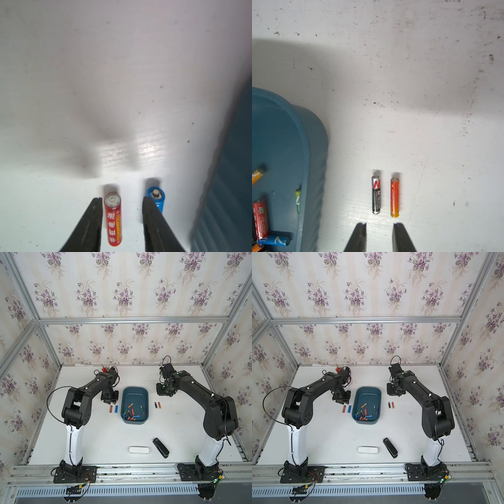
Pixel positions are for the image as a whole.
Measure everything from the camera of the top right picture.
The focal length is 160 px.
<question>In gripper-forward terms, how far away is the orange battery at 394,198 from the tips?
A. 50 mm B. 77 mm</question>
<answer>B. 77 mm</answer>
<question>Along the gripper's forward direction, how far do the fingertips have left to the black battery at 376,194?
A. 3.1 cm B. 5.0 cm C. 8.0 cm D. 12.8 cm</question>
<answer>C. 8.0 cm</answer>
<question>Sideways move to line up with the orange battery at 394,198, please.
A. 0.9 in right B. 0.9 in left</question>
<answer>A. 0.9 in right</answer>
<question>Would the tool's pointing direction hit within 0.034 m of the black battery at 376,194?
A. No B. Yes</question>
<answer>A. No</answer>
